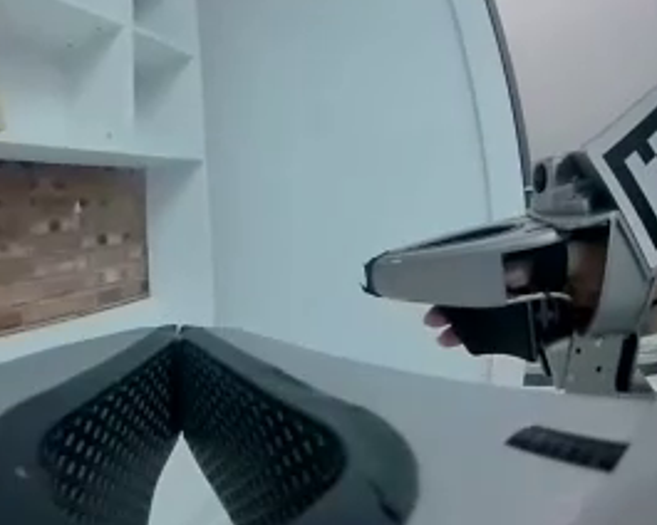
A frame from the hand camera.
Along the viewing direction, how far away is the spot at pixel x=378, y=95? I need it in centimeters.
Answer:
111.8
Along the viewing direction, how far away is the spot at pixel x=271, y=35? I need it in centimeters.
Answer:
114.8
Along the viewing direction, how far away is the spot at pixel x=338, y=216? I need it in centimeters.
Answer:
121.9
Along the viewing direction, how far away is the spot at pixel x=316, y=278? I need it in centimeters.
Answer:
127.4
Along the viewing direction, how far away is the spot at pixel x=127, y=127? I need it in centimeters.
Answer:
71.9
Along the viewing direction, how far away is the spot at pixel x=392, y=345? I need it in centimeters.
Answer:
124.6
